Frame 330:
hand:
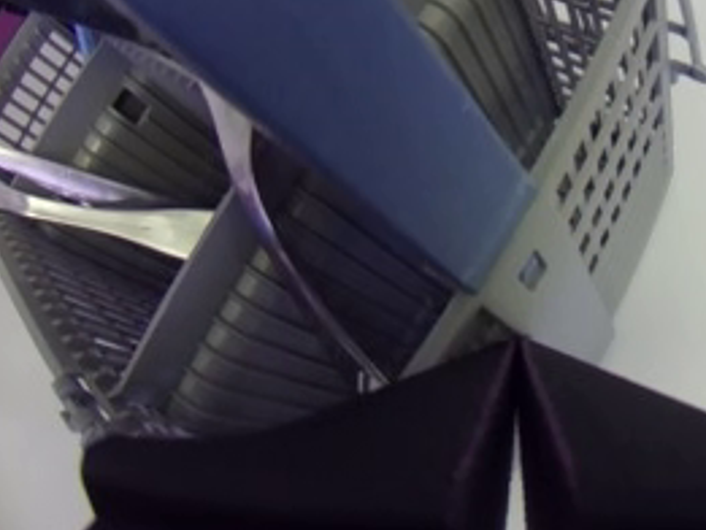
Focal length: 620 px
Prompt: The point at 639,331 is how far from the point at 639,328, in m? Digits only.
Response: 0.001

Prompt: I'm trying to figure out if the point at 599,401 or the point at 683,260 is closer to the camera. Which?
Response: point at 599,401

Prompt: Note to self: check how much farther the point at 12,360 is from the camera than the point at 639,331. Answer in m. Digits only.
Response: 0.171

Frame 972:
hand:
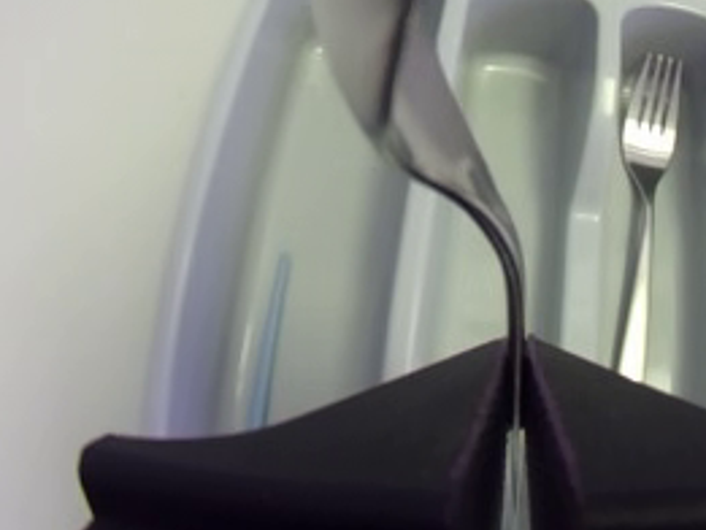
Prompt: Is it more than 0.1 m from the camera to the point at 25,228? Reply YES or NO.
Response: YES

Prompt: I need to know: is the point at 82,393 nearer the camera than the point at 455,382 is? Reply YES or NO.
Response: NO

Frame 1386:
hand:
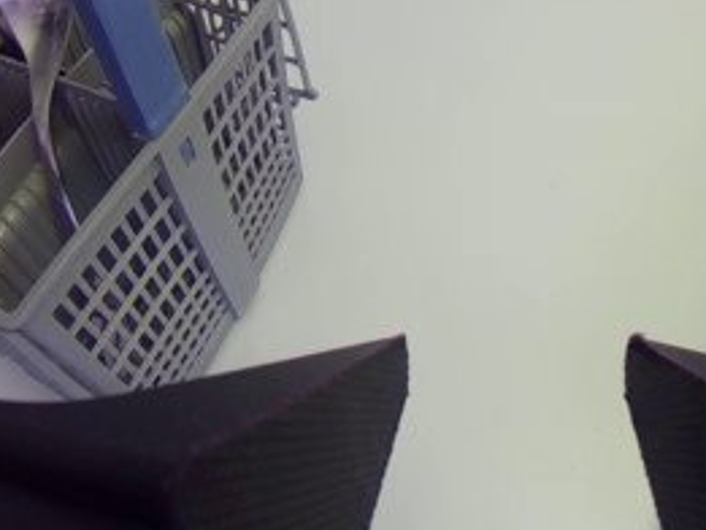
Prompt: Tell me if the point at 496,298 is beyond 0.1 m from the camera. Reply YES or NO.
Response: YES

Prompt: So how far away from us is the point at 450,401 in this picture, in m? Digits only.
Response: 0.243

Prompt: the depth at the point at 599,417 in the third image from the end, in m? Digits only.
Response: 0.061

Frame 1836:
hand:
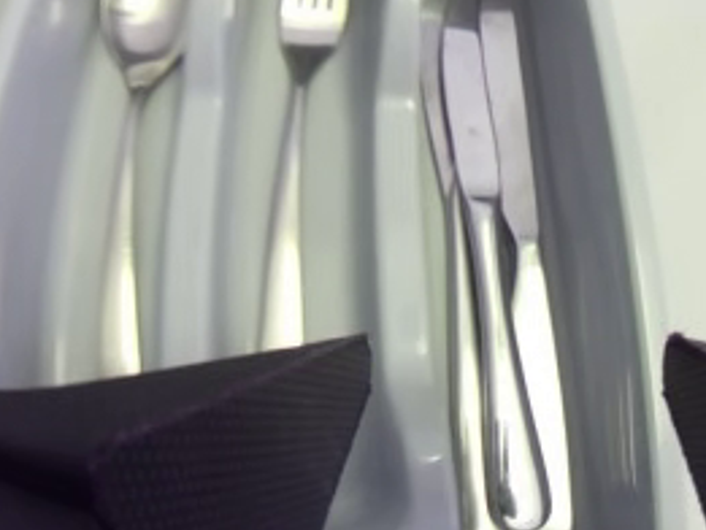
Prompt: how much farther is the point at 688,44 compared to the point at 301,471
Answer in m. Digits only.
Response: 0.156

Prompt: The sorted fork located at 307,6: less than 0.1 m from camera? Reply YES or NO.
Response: NO

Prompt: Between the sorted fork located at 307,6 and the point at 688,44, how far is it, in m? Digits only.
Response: 0.178

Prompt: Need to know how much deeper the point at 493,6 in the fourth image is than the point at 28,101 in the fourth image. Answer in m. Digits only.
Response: 0.058

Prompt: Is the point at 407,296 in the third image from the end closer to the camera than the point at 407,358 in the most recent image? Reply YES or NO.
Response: NO

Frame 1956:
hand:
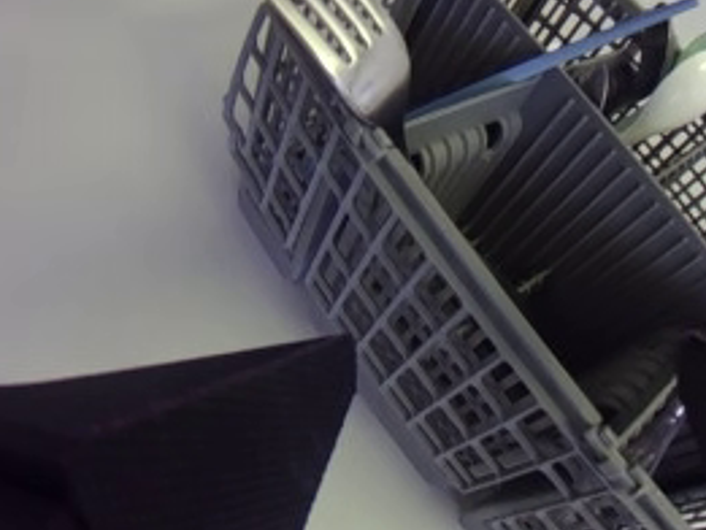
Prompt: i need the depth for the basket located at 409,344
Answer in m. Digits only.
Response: 0.187

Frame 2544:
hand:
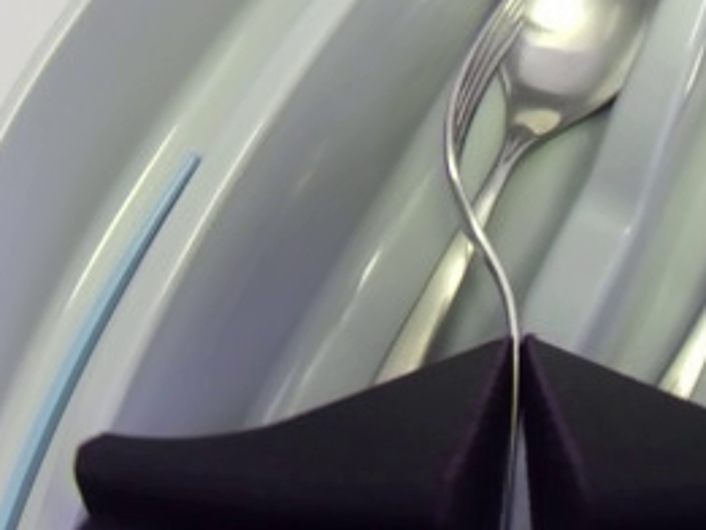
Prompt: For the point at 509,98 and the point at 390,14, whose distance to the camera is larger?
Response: point at 509,98

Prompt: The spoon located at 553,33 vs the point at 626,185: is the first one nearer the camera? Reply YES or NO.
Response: NO

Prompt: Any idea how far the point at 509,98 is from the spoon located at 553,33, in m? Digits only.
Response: 0.020

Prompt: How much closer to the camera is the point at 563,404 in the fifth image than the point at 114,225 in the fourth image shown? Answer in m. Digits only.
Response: 0.064

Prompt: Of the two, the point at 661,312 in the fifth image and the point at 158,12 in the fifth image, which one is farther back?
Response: point at 158,12 in the fifth image

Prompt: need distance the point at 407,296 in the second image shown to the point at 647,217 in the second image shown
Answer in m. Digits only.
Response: 0.123

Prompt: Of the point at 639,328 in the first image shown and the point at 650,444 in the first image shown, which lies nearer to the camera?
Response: point at 650,444 in the first image shown

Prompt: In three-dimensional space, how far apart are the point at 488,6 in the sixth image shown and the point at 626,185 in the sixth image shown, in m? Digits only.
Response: 0.075

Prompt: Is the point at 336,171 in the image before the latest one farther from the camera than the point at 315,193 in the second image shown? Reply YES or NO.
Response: NO

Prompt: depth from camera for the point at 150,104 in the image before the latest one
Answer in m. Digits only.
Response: 0.279

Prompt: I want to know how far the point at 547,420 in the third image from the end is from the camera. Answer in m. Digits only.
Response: 0.186

